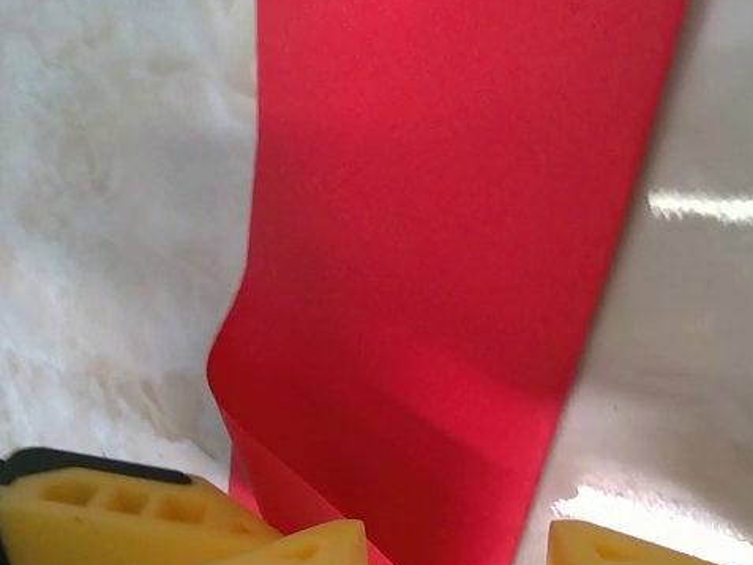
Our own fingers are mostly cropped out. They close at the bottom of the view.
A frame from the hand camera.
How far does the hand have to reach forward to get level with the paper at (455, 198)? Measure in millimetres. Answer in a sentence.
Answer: For the fingertips to be even with the paper at (455, 198), the arm must advance 46 millimetres.
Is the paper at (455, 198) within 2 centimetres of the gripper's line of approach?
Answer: Nope.
